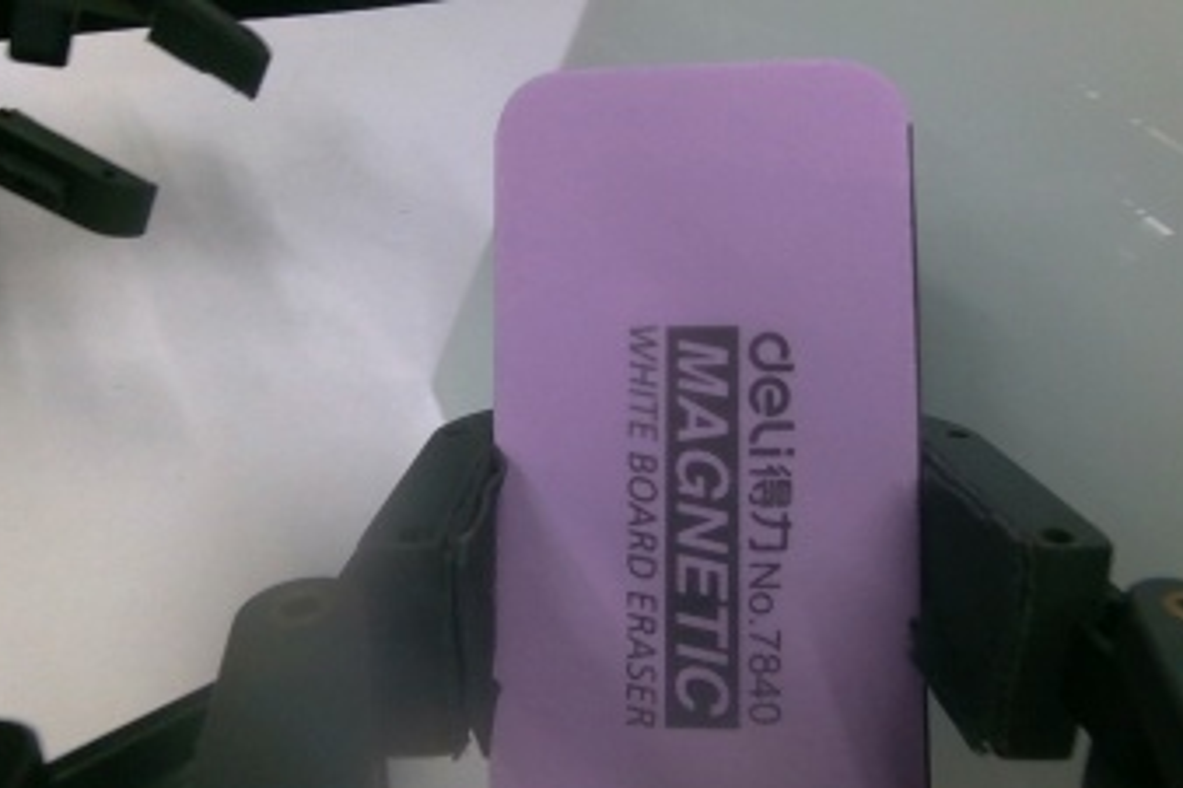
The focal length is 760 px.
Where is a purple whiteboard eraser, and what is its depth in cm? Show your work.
Position in the image: (708, 709)
Edge pixels: (502, 451), (915, 451)
Size in the image = 915 - 502 = 413 px
Physical size ~ 4.3 cm
Depth = focal length * physical size / size in the image = 760 * 4.3 / 413 = 7.9 cm
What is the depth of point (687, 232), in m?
0.08
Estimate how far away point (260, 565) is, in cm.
22.5
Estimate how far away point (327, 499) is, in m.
0.24
